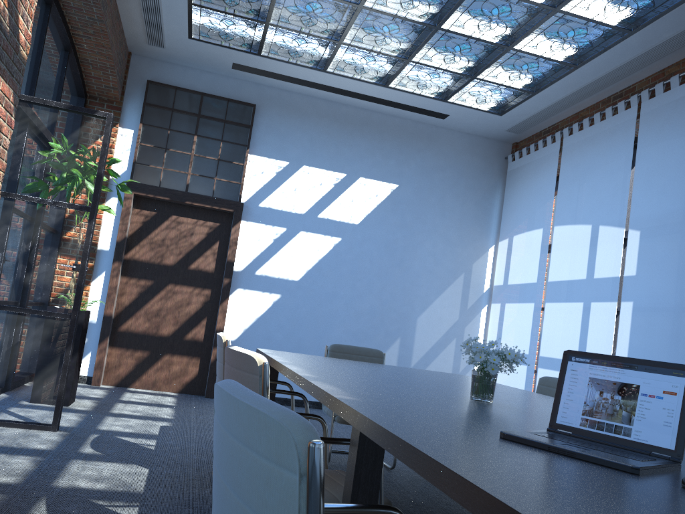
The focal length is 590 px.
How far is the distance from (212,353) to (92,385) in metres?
1.40

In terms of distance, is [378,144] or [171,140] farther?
[378,144]

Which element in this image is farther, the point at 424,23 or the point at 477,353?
the point at 424,23

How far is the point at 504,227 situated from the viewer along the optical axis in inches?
320

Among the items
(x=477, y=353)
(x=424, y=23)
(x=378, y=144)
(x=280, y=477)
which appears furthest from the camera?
(x=378, y=144)

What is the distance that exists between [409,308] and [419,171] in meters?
1.86

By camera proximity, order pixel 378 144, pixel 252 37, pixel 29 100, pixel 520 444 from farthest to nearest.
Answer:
pixel 378 144
pixel 252 37
pixel 29 100
pixel 520 444

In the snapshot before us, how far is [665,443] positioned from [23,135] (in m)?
4.63

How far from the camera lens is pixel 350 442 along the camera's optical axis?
2131mm

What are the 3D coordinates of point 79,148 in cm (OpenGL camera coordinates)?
(-203, 102, -458)

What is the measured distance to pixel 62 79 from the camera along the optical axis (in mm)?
6071

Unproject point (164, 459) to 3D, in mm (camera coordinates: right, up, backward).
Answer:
(-1225, -1228, -4072)

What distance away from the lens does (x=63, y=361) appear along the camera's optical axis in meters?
4.45

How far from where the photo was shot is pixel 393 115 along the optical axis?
8019 mm

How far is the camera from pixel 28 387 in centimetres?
441

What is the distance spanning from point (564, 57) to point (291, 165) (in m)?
3.44

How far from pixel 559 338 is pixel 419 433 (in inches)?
214

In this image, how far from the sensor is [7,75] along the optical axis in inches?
129

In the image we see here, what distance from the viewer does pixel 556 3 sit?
4989 millimetres

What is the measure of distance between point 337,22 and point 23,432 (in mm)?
4539

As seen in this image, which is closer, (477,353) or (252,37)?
(477,353)

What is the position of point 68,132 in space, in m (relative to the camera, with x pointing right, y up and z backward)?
(-2.11, 1.14, -4.56)

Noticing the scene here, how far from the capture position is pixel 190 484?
3587 mm
